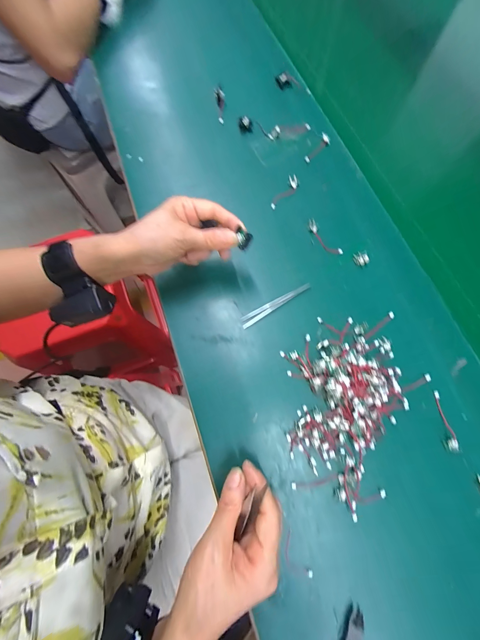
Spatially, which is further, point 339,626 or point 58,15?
point 58,15

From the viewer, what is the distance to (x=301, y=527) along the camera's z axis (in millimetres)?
282

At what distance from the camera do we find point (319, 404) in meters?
0.306

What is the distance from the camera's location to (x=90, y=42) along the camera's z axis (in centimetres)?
58.6

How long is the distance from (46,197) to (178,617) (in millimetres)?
2031

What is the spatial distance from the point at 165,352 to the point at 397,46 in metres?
1.793

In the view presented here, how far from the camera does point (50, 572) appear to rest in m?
0.176

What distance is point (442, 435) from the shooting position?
298 millimetres

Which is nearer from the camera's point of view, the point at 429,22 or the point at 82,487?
the point at 82,487

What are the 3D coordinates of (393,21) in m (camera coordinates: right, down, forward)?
(0.696, -1.353, 1.198)

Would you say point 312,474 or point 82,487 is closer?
point 82,487

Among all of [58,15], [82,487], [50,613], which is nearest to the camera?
[50,613]

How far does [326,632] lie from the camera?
0.257 meters

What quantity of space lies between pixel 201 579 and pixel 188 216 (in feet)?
1.106

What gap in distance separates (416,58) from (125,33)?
4.964 ft

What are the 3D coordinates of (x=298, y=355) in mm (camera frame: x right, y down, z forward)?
(71, 43, 319)

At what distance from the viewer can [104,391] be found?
0.412 m

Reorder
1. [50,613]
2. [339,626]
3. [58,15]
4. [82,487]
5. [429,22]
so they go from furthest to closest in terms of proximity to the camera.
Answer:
[429,22] → [58,15] → [339,626] → [82,487] → [50,613]

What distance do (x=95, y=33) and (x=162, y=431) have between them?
33.20 inches

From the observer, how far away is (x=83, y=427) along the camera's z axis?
1.097 ft

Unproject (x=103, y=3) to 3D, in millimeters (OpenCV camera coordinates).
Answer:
(-276, -642, 538)

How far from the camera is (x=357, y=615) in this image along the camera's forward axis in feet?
0.843

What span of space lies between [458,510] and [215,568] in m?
0.262
